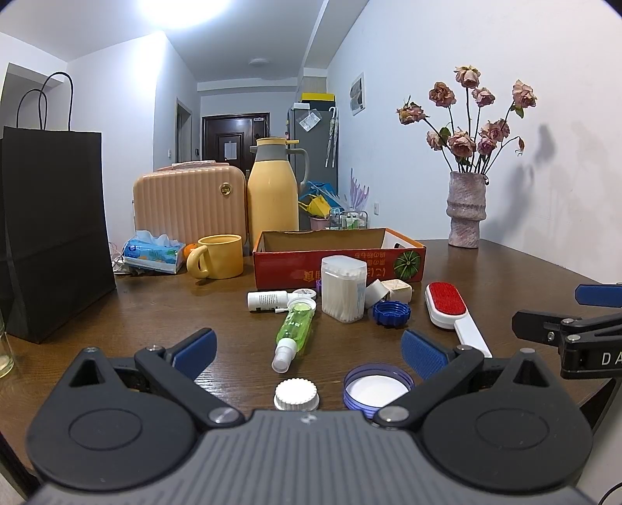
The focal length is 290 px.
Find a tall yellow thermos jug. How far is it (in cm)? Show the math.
Location: (273, 188)
Edges: (247, 191), (298, 195)
Apparent size = √((298 − 247)² + (195 − 191)²) = 51 px
Actual size ≈ 13.6 cm
Distance from the camera = focal length × actual size / apparent size = 290 × 13.6 / 51 = 77.3 cm
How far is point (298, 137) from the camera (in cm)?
310.0
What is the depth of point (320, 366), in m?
0.30
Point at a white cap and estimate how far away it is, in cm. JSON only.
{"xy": [286, 346], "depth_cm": 29.8}
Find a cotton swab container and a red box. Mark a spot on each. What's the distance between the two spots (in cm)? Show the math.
Cotton swab container: pixel (344, 274), depth ≈ 37.7 cm
Red box: pixel (286, 258), depth ≈ 50.1 cm
Gap across the image ≈ 8.8 cm
Depth gap = 50.1 − 37.7 = 12.4 cm
Distance = √(gap across the image² + depth gap²) = √(8.8² + 12.4²) = 15.2 cm
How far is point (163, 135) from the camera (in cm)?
272.9
